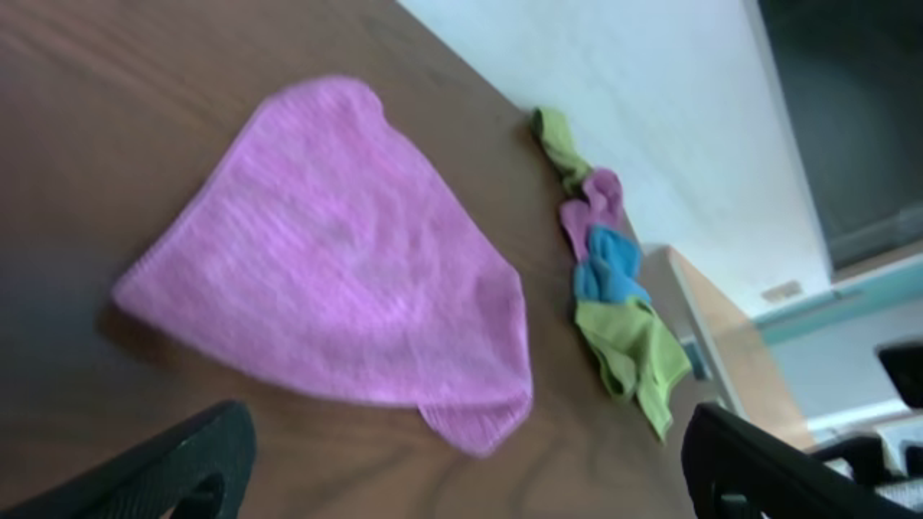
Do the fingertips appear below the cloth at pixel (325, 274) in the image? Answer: Yes
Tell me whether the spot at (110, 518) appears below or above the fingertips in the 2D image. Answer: Below
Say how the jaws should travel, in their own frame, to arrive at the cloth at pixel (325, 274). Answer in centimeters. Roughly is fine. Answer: Left: 8 centimetres / down: 6 centimetres / forward: 18 centimetres
